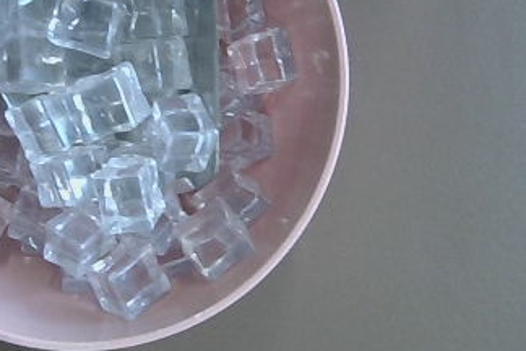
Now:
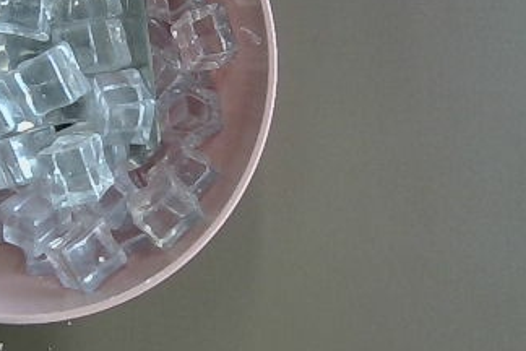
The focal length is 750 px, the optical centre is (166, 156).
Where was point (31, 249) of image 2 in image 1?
[72, 269]
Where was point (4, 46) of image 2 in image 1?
[60, 58]
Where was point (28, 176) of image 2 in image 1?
[78, 196]
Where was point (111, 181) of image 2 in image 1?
[162, 207]
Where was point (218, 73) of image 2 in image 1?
[271, 97]
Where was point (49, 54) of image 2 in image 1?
[114, 75]
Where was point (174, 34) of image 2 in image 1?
[230, 54]
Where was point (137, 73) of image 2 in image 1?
[197, 98]
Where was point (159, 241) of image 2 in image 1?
[205, 269]
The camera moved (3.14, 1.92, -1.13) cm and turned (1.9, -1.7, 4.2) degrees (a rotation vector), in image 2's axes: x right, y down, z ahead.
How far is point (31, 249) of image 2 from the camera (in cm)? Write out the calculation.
Match in image 1: (72, 269)
Lens distortion: small
Without the rotation = (72, 269) rotated by (-1.9, 1.7, -4.2) degrees = (103, 300)
Parallax in x = 103 - 31 = 72 px
Pixels from centre = 103 - 166 = -63 px
Depth = (focal length * move right - pixels from centre * move ahead) / parallax = (750 * 3.14 - (-63) * (-1.13)) / 72 = (2355 - 71.19) / 72 = 2283.81 / 72 = 31.7 cm
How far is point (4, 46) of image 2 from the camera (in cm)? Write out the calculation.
Match in image 1: (60, 58)
Lens distortion: small
Without the rotation = (60, 58) rotated by (-1.9, 1.7, -4.2) degrees = (77, 91)
Parallax in x = 77 - 4 = 73 px
Pixels from centre = 77 - 166 = -89 px
Depth = (focal length * move right - pixels from centre * move ahead) / parallax = (750 * 3.14 - (-89) * (-1.13)) / 73 = (2355 - 100.57) / 73 = 2254.43 / 73 = 30.9 cm
